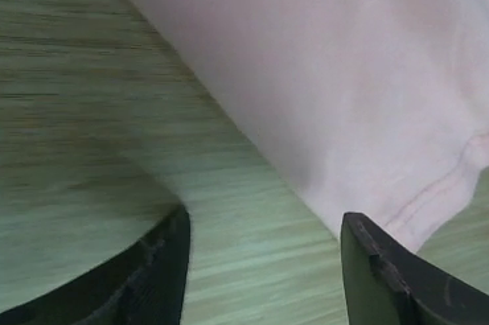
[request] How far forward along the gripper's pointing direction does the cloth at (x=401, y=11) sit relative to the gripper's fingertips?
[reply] around 1.8 inches
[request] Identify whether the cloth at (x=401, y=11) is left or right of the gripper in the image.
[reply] right
